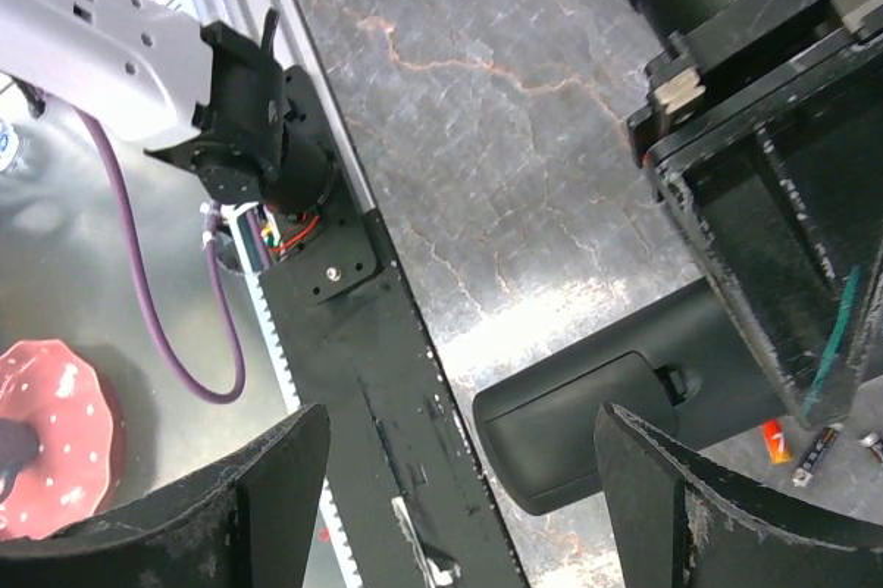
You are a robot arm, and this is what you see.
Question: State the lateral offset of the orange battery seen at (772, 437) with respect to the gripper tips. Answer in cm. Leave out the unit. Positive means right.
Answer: 18.1

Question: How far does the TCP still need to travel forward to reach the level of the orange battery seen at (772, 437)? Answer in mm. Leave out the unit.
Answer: 87

